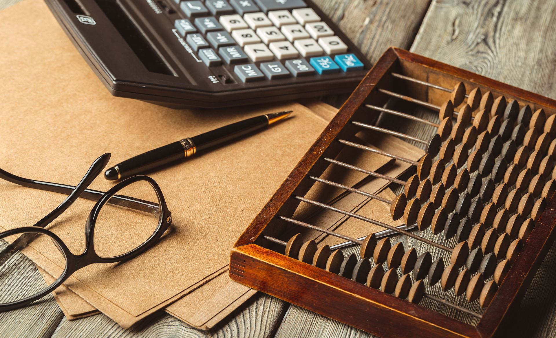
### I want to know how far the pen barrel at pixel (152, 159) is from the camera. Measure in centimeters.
54

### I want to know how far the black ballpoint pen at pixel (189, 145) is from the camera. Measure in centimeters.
55

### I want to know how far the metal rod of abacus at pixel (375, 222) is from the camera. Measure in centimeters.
49

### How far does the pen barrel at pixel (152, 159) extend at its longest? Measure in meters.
0.05

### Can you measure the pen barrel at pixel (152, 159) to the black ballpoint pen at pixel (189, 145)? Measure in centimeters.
3

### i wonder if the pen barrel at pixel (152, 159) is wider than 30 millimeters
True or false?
false

